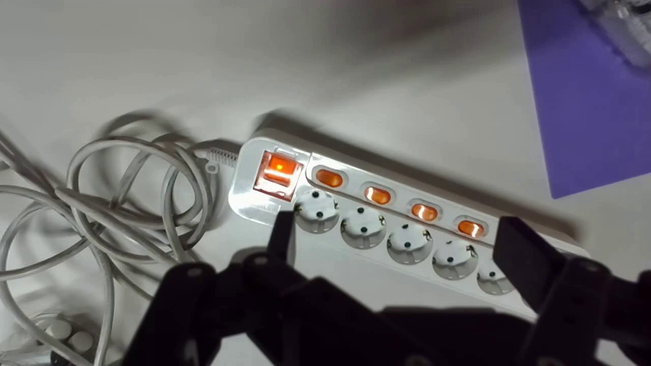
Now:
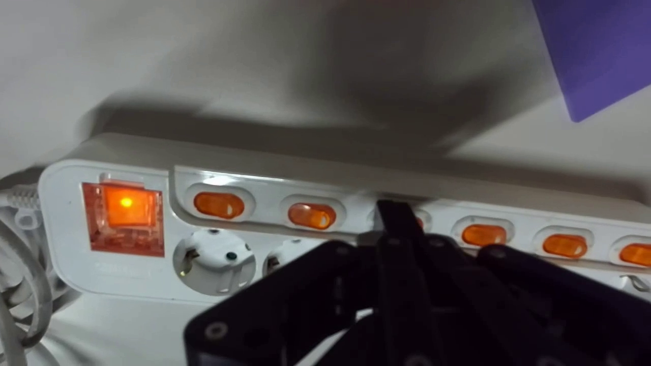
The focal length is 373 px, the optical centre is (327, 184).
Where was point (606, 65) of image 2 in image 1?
[573, 168]
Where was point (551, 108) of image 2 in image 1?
[540, 185]
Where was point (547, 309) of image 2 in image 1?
on the gripper
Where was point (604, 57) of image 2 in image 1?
[573, 164]
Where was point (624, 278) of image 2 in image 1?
hidden
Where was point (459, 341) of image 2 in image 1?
on the gripper
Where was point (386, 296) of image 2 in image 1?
on the gripper
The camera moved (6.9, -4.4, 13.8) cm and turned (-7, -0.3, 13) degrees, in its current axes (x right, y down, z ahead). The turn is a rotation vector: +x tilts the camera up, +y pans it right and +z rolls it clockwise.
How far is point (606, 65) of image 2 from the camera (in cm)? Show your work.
In image 1: (573, 168)
Lens distortion: small
Corrected for the turn = (573, 168) rotated by (7, 0.3, -13) degrees = (566, 65)
Shift in x = 566 - 606 = -40 px
Pixels from centre = 566 - 327 = 239 px
Depth = (focal length * move right - pixels from centre * move ahead) / shift = (373 * 6.9 - 239 * 13.8) / (-40) = (2573.7 - 3298.2) / (-40) = -724.5 / (-40) = 18.1 cm
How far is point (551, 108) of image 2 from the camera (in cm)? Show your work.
In image 1: (540, 185)
Lens distortion: small
Corrected for the turn = (540, 185) rotated by (7, 0.3, -13) degrees = (535, 90)
Shift in y = 90 - 108 = -18 px
Pixels from centre = 90 - 184 = -94 px
Depth = (focal length * move down - pixels from centre * move ahead) / shift = (373 * (-4.4) - (-94) * 13.8) / (-18) = (-1641.2 - (-1297.2)) / (-18) = -344 / (-18) = 19.1 cm
